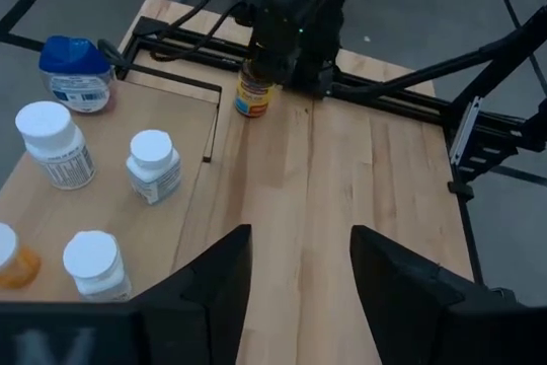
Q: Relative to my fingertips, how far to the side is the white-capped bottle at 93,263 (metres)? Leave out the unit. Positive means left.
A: +0.155
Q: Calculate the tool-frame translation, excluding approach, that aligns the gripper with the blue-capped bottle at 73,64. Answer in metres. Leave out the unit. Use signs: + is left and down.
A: [+0.230, -0.059]
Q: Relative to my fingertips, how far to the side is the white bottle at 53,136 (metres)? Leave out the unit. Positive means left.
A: +0.214
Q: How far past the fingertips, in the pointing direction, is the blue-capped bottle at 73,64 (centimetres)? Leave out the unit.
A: 27.6
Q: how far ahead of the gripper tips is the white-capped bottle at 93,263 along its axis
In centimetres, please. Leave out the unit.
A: 12.3
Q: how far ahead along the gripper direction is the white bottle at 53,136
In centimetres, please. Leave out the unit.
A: 19.6
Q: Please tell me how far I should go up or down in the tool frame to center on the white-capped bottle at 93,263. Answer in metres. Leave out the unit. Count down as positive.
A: +0.090
